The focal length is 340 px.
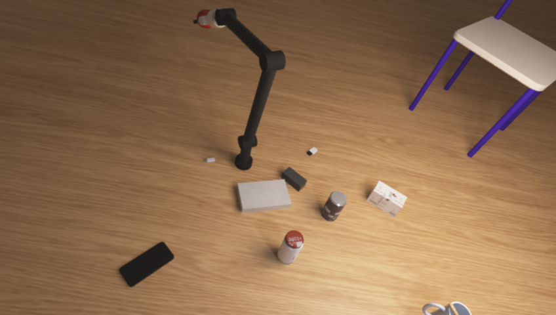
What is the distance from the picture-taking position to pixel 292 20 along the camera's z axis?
2259mm

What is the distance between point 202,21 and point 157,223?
29.67 inches

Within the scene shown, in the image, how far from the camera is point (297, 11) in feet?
7.720

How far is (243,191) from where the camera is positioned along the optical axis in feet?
4.266

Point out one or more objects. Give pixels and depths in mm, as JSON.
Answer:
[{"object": "box", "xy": [263, 195], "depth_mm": 1306}, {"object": "block", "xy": [294, 178], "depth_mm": 1378}, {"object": "phone", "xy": [146, 264], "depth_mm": 1085}]

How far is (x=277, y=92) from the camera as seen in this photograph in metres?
1.762

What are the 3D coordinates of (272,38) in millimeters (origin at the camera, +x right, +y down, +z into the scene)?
(-34, -718, 2077)

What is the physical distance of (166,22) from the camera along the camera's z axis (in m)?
1.966

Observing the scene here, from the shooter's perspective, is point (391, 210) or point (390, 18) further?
point (390, 18)

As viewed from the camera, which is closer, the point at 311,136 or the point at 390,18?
the point at 311,136

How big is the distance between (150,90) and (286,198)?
2.702 ft

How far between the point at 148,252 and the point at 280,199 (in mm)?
492

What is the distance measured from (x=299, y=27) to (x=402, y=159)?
113.3 centimetres

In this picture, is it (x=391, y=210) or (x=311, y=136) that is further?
(x=311, y=136)

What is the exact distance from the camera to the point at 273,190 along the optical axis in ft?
4.366

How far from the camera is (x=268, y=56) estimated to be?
95.5 cm

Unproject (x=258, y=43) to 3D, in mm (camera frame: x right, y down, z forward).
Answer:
(-59, -336, 1018)

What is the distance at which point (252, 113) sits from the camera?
1.159m
